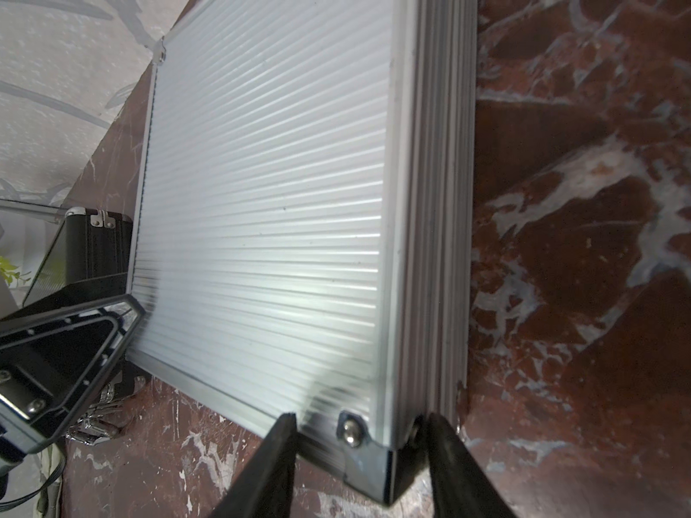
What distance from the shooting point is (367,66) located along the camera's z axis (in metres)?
0.10

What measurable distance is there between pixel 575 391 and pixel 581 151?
0.09 metres

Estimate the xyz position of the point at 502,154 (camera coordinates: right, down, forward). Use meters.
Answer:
(0.071, -0.044, 0.128)

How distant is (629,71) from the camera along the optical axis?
0.10 meters

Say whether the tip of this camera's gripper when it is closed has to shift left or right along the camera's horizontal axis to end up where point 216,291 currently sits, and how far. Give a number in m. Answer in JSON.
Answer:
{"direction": "left", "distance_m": 0.065}

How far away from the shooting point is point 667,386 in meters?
0.09

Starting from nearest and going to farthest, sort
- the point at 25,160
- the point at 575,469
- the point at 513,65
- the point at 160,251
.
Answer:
the point at 575,469, the point at 513,65, the point at 160,251, the point at 25,160

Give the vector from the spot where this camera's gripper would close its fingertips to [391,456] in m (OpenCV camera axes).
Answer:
(0.008, -0.001, -0.016)

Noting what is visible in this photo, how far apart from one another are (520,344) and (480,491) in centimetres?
7.4

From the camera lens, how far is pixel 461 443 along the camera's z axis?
76mm

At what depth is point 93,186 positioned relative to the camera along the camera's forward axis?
0.53m

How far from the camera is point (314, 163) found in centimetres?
10.7

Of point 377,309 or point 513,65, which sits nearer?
point 377,309

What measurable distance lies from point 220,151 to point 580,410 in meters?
0.19

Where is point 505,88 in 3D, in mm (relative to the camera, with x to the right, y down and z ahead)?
(73, -72, 128)

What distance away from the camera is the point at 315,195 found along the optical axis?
0.346 ft

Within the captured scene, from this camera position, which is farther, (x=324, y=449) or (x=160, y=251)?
(x=160, y=251)

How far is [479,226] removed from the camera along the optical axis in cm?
13.2

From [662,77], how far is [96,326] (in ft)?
0.93

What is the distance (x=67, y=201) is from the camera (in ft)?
2.11

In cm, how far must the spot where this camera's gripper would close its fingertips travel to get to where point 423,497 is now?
8.0

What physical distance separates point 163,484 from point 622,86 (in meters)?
0.44

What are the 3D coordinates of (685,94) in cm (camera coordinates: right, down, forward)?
(11.5, -5.2, 9.4)

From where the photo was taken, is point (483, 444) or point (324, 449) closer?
point (324, 449)

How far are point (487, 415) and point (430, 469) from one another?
0.171 ft

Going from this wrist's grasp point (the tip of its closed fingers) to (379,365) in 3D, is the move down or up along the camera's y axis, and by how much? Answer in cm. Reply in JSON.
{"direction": "up", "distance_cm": 2.3}

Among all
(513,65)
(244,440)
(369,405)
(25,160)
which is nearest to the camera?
(369,405)
